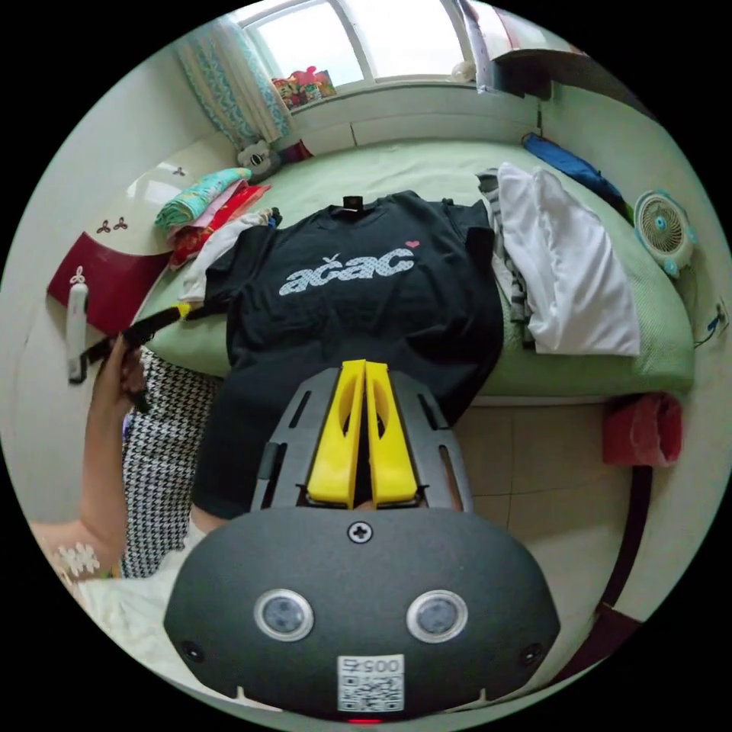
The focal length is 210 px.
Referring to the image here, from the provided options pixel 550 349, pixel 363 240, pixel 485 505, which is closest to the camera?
pixel 550 349

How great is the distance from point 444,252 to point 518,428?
80.8 centimetres

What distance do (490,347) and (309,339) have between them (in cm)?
36.0

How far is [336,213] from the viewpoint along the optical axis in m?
0.622

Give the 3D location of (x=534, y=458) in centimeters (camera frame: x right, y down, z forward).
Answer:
(73.4, 38.6, 71.2)

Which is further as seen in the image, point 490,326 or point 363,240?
point 363,240

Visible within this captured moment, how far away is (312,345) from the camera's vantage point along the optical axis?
43.1cm

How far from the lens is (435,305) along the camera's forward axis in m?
0.382

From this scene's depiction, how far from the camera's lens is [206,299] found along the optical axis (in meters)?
0.556

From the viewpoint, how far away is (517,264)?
307 millimetres

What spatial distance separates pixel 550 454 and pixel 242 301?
1331mm

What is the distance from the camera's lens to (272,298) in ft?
1.747

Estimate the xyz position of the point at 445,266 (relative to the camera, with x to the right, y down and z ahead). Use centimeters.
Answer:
(16.6, -21.8, 40.1)

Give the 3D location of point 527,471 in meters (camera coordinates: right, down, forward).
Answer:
(0.690, 0.435, 0.701)

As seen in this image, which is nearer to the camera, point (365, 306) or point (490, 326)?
point (490, 326)

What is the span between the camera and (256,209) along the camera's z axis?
3.119ft

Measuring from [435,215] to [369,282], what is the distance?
280 mm

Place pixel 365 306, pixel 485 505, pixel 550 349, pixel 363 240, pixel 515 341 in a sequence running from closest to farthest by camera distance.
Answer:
pixel 550 349, pixel 515 341, pixel 365 306, pixel 363 240, pixel 485 505

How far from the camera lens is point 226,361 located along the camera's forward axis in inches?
22.13

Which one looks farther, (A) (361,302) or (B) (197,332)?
(B) (197,332)

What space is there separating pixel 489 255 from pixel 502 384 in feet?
0.907

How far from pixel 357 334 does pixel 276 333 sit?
0.212 metres

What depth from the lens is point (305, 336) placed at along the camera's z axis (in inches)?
17.74
